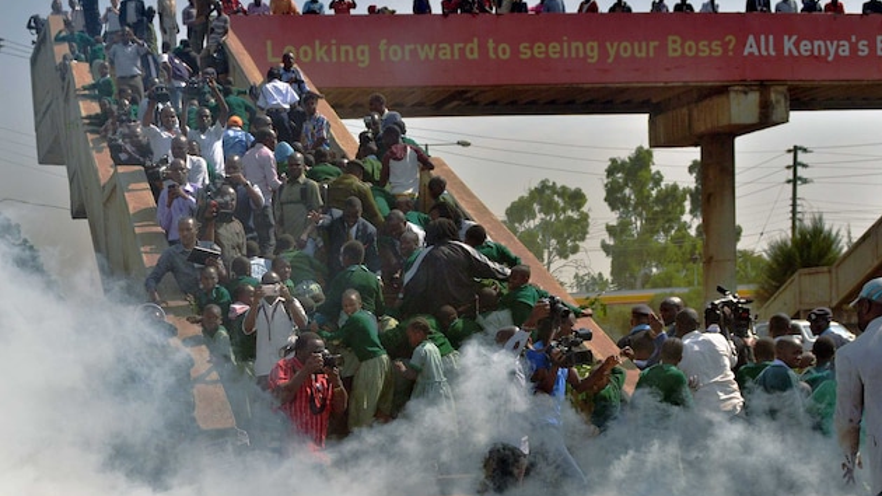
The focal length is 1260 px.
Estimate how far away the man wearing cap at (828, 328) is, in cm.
881.2
